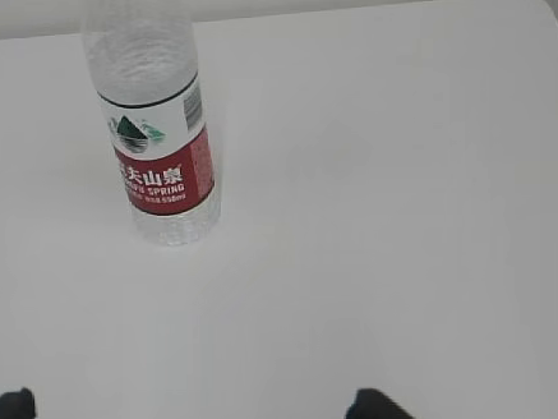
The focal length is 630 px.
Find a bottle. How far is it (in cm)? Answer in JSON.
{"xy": [138, 38], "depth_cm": 31.4}
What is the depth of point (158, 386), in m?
0.36
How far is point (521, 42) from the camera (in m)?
0.51
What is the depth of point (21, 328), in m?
0.40
